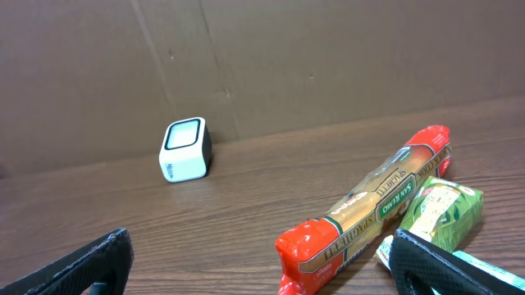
Please say whether the green packet at [444, 212] lies to the right of the robot's hand. Yes or no? Yes.
Give me the range from the camera to the green packet at [444, 212]. 250 millimeters.
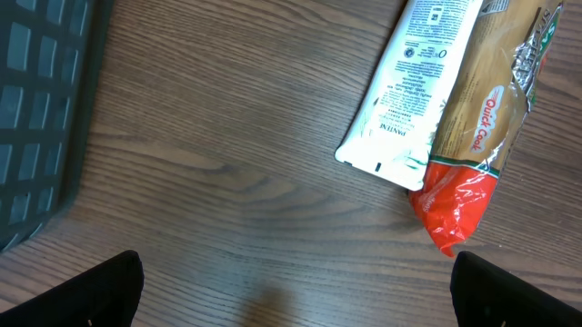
Please say whether the packet at [492, 101] lies to the right of the robot's hand. Yes or no? Yes.
Give me the range from the camera to the white tube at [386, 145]. 243 millimeters.
